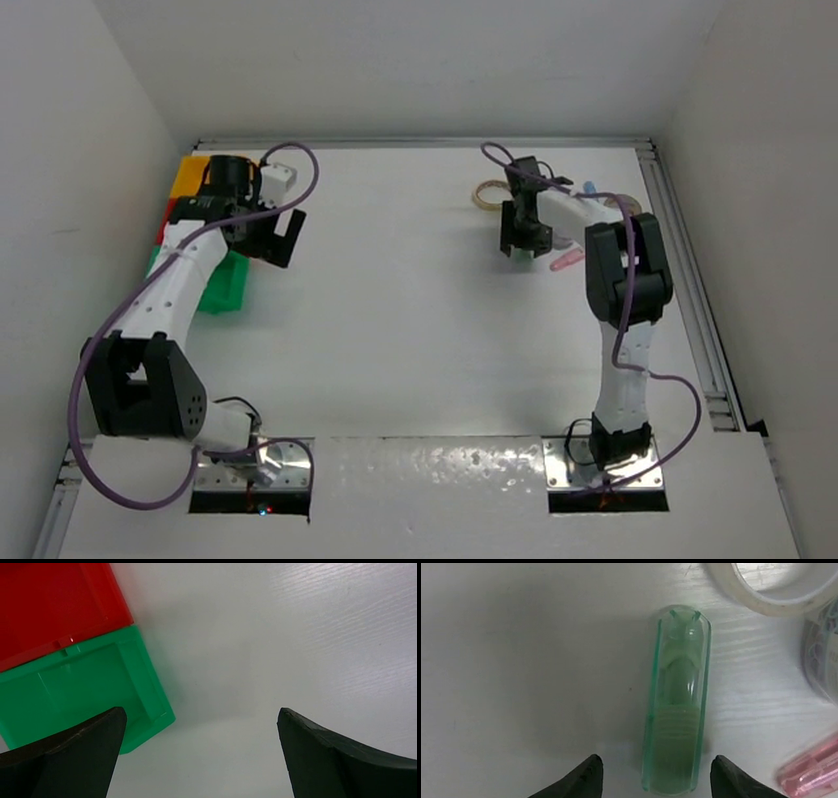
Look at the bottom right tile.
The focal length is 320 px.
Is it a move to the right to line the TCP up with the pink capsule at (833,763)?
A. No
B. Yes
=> B
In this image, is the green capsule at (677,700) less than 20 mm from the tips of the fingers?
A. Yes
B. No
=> B
